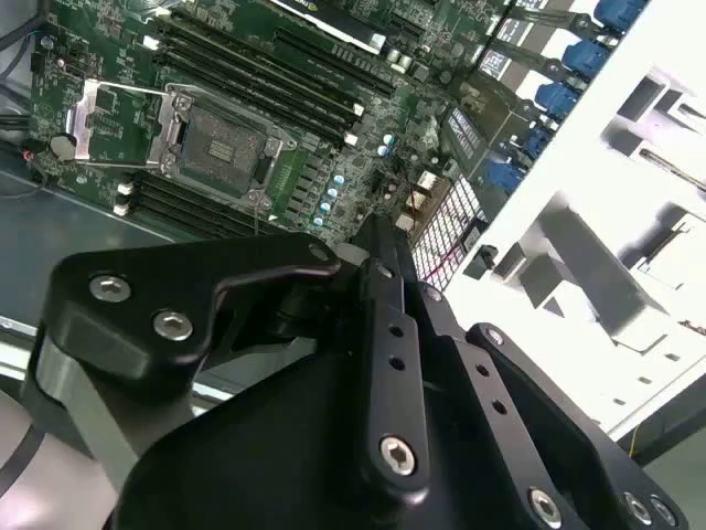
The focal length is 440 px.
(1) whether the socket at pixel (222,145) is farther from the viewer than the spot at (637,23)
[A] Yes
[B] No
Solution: A
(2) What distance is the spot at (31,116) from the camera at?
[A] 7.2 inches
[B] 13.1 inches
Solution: B
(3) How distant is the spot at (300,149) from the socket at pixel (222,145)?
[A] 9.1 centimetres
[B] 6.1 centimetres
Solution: B
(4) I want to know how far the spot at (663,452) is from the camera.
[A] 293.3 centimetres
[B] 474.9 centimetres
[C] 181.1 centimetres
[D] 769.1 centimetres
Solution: C
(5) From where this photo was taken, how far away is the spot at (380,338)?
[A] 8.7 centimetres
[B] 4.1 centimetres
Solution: A
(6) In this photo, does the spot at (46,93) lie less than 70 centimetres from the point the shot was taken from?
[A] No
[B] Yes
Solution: B
